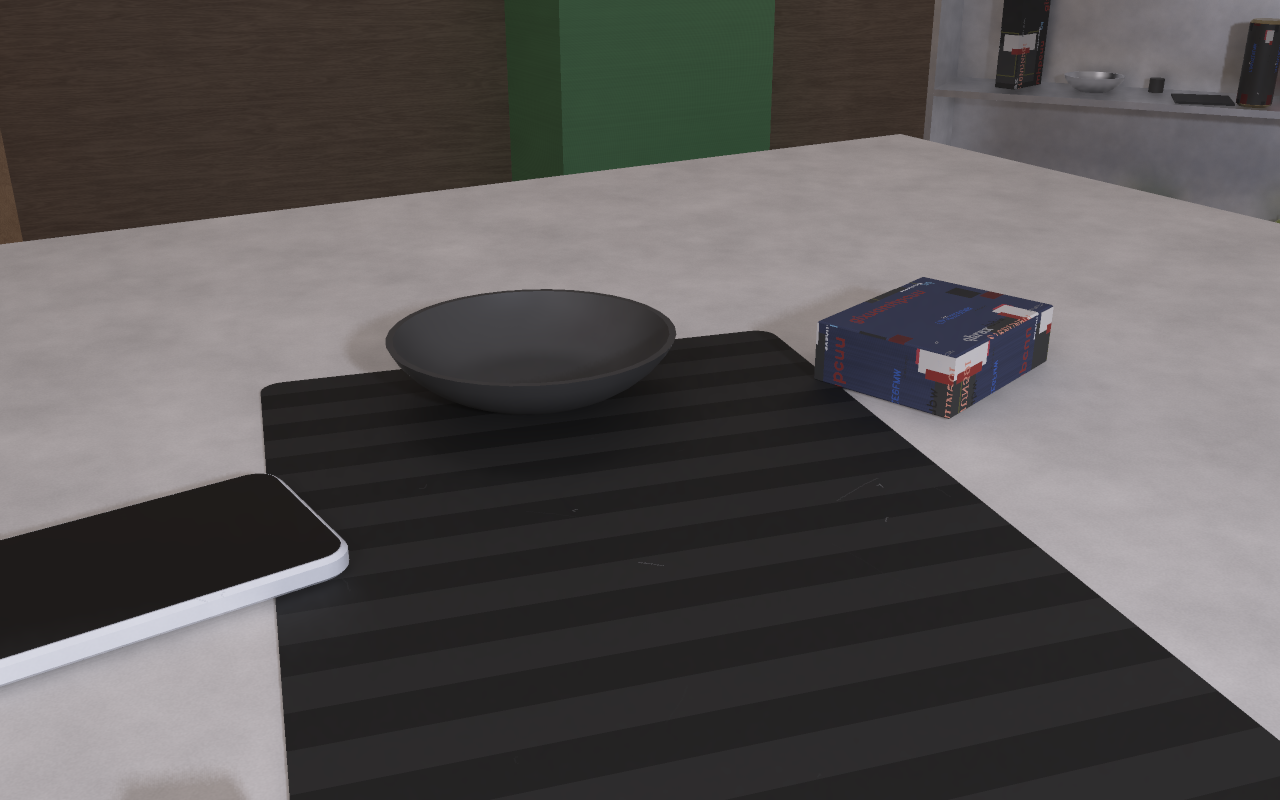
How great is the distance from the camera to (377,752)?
12.18 inches

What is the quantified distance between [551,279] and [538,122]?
227.1 centimetres

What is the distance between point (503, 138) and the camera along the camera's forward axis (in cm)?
302.9

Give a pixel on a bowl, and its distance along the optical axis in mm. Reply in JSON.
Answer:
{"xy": [531, 348], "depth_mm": 566}

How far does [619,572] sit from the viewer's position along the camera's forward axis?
0.391m

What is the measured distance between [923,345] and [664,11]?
2.460 metres

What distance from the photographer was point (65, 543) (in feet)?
1.287

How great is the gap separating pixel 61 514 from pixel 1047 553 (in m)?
0.338

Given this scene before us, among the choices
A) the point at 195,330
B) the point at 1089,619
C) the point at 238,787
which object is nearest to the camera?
the point at 238,787

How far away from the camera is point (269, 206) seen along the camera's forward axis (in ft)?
9.546

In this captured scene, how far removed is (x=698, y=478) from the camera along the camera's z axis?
1.485 feet

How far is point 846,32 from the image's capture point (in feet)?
10.549

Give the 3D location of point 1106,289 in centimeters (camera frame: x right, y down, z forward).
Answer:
(25.4, -6.0, 66.8)

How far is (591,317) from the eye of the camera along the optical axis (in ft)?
1.876

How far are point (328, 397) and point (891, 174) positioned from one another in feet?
1.813

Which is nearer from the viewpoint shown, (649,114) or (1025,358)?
(1025,358)

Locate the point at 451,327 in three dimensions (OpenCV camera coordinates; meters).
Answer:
(-0.086, -0.033, 0.560)

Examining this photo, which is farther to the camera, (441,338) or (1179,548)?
(441,338)
